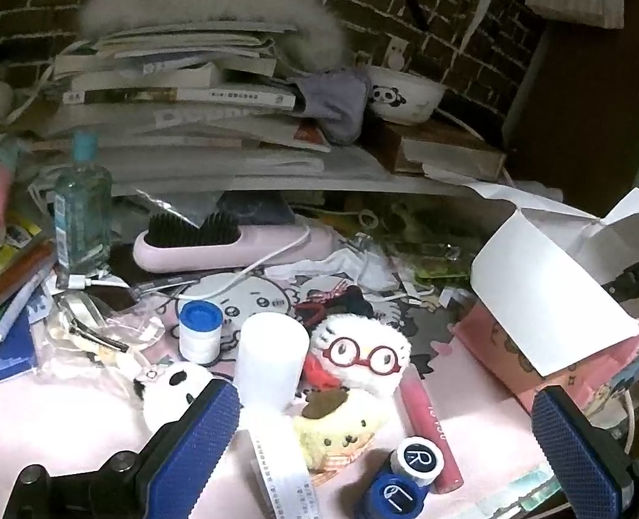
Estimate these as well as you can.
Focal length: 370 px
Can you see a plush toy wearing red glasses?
Yes, there is a white plush with red glasses on the desk.

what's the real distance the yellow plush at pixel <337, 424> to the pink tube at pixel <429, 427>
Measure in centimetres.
About 6.9 cm, straight-line.

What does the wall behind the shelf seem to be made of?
Dark brick, or brick-patterned covering

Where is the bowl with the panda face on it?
The panda bowl is on the shelf, to the right of the stack of papers and books.

